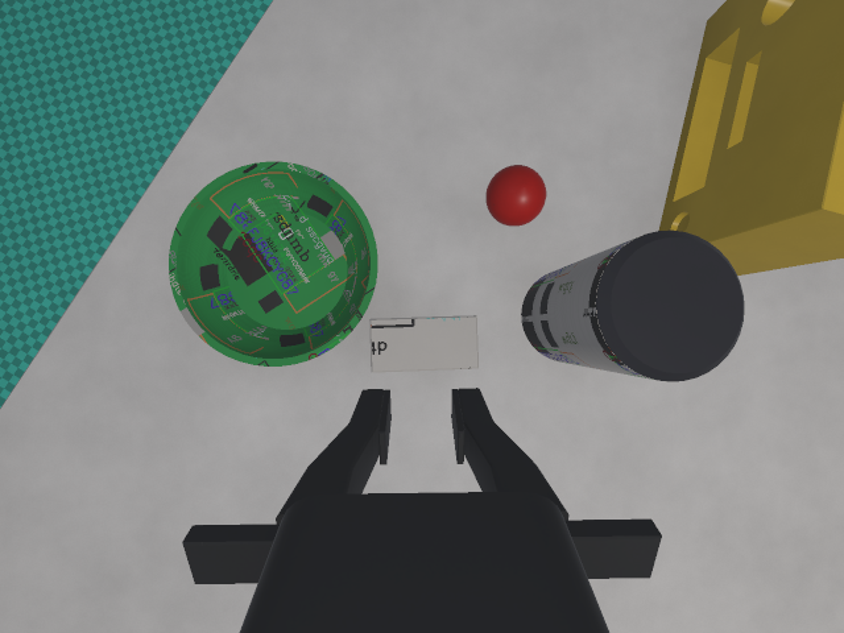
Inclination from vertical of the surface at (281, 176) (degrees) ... 26
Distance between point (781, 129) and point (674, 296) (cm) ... 12
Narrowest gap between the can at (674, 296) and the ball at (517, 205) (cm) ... 4
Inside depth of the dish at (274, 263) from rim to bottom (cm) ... 3
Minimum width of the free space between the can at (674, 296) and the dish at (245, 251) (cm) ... 10
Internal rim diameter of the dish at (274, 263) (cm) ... 12
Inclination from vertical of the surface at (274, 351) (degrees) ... 28
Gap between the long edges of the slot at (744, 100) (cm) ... 1
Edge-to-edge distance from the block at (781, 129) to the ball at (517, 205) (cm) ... 9
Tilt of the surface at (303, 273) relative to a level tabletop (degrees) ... 0
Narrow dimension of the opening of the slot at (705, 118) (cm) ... 3
